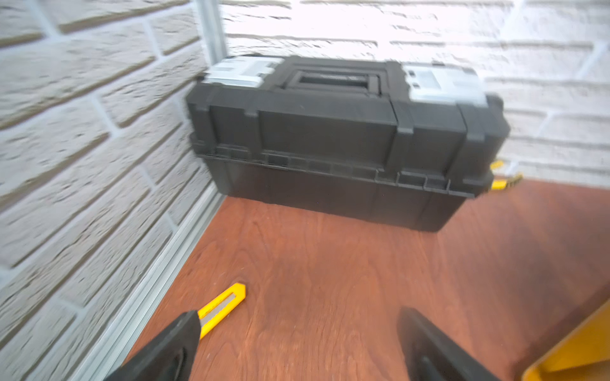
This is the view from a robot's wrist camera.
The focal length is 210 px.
In camera terms, the target is the yellow utility knife at 224,306: what left/right, up/down and forward/back move should the black toolbox at 329,131 make to get there?
13.6 cm to the left; 21.1 cm down; 0.9 cm forward
Does the black toolbox at 329,131 span less than 15 cm in width? Write 1 for yes and 0 for no.
0
